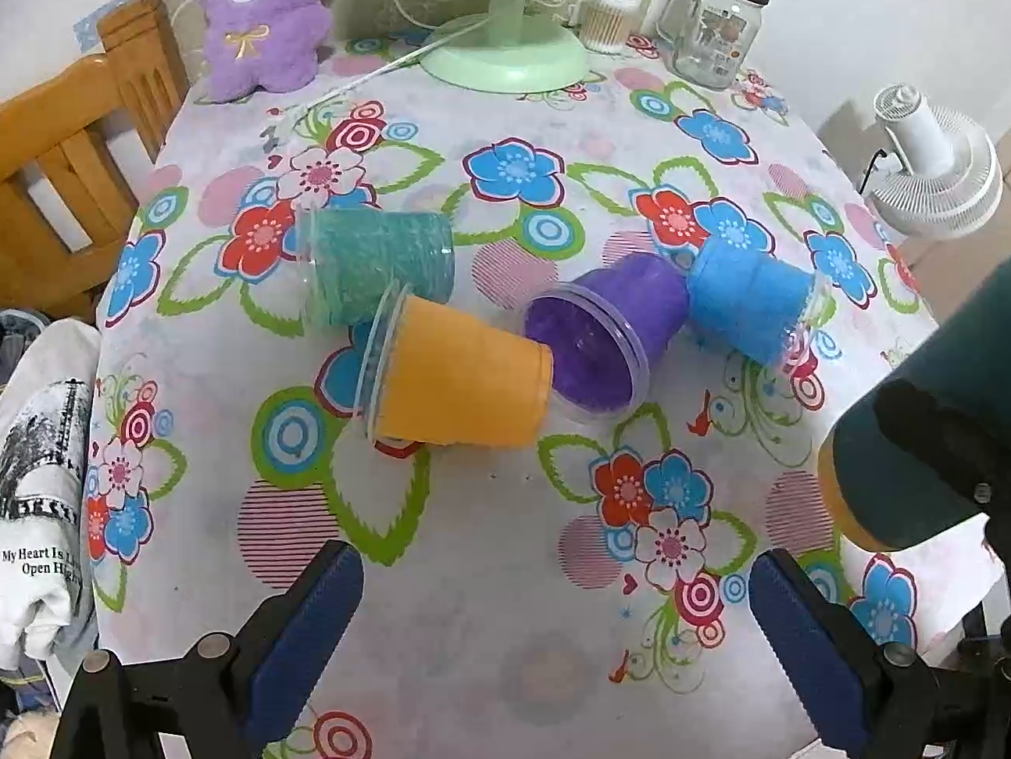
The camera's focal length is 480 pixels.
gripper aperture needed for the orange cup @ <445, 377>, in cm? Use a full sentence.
The orange cup @ <445, 377> is approximately 8.1 centimeters in width.
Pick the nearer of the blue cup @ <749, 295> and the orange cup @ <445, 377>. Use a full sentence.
Between the orange cup @ <445, 377> and the blue cup @ <749, 295>, the nearer to the camera turns out to be the orange cup.
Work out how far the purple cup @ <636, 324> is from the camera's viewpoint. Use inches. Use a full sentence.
The purple cup @ <636, 324> is at a depth of 8.3 inches.
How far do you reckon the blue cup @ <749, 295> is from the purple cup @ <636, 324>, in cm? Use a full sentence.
The distance of the blue cup @ <749, 295> from the purple cup @ <636, 324> is about 8.9 centimeters.
